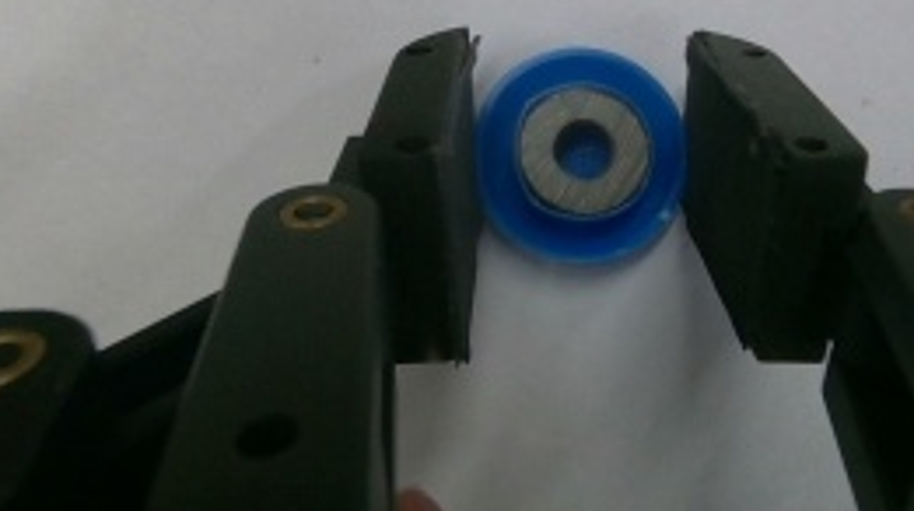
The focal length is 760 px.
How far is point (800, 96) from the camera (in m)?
0.083
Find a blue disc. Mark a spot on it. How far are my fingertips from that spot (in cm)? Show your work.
Where the fingertips would meet: pixel (569, 131), depth ≈ 10.8 cm
Blue disc: pixel (579, 239), depth ≈ 10.3 cm
Ahead = object depth - fingertip depth = 10.3 - 10.8 = -0.5 cm
Right of the fingertips ≈ 0.1 cm
Down from the fingertips ≈ 1.5 cm
Distance = √(ahead² + right² + down²) = √((-0.5)² + 0.1² + 1.5²) = 1.6 cm
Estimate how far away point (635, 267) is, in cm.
10.8
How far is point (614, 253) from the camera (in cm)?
10.3
